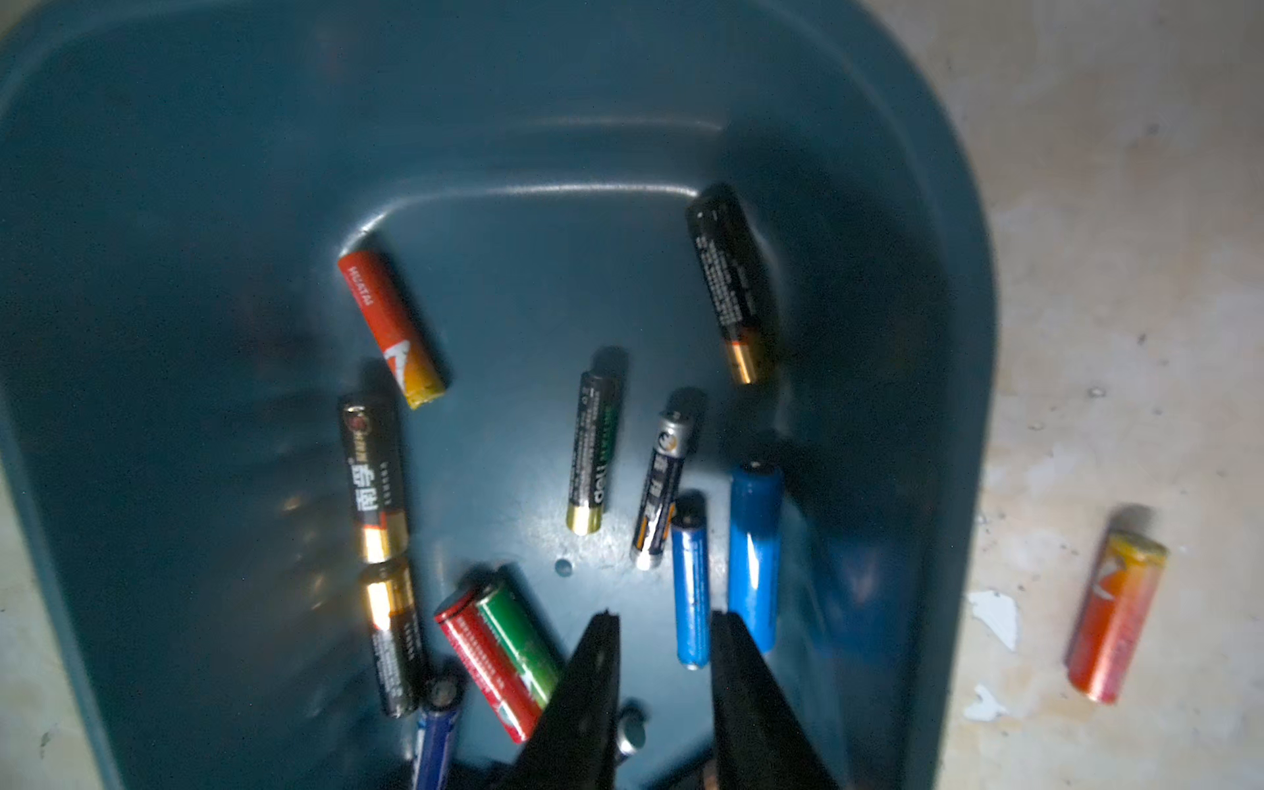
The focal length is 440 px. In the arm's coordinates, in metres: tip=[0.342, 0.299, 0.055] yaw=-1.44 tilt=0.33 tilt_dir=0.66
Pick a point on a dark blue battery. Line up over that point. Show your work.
Dark blue battery: pixel (441, 703)
Spot straight below the gripper: (664, 559)
Gap right in the picture: about -0.073 m
Gap up in the picture: about -0.055 m
Picture right, in the arm's axes = (cos(yaw), sin(yaw)) = (cos(-1.44), sin(-1.44)) = (0.130, -0.991)
Picture up, in the arm's axes = (-sin(yaw), cos(yaw)) = (0.991, 0.130)
Move = gap right * picture right + gap up * picture up = -0.073 * (0.130, -0.991) + (-0.055) * (0.991, 0.130) = (-0.064, 0.065) m
Target = tip + move = (0.342, 0.299) + (-0.064, 0.065) = (0.278, 0.364) m
Distance to move = sqrt((-0.064)^2 + 0.065^2) = 0.091 m
Lined up before the move (within 0.02 m)? 0.091 >= 0.02, so no
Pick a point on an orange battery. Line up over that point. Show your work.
Orange battery: pixel (362, 267)
Spot straight below the gripper: (664, 559)
Gap right in the picture: about -0.081 m
Gap up in the picture: about 0.075 m
Picture right, in the arm's axes = (cos(yaw), sin(yaw)) = (cos(-1.44), sin(-1.44)) = (0.130, -0.991)
Picture up, in the arm's axes = (-sin(yaw), cos(yaw)) = (0.991, 0.130)
Move = gap right * picture right + gap up * picture up = -0.081 * (0.130, -0.991) + 0.075 * (0.991, 0.130) = (0.064, 0.090) m
Target = tip + move = (0.342, 0.299) + (0.064, 0.090) = (0.406, 0.389) m
Distance to move = sqrt(0.064^2 + 0.090^2) = 0.110 m
Lined up before the move (within 0.02 m)? 0.110 >= 0.02, so no
